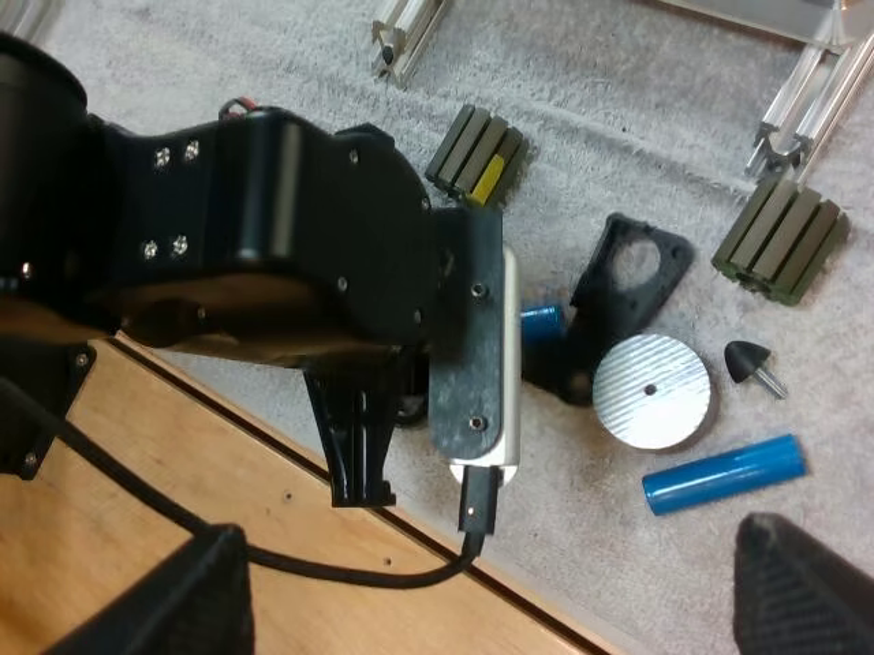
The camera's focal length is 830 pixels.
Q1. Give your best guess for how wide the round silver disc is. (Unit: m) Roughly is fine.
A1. Approx. 0.05 meters

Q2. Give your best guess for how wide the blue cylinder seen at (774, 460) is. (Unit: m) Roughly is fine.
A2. Approx. 0.02 meters

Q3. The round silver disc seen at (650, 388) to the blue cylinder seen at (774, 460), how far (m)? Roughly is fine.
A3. Approx. 0.06 meters

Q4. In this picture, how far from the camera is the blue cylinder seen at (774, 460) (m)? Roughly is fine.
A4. Approx. 0.35 meters

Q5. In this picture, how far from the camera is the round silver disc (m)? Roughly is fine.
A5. Approx. 0.36 meters

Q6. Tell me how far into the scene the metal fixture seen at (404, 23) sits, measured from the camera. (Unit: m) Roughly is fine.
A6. Approx. 0.46 meters

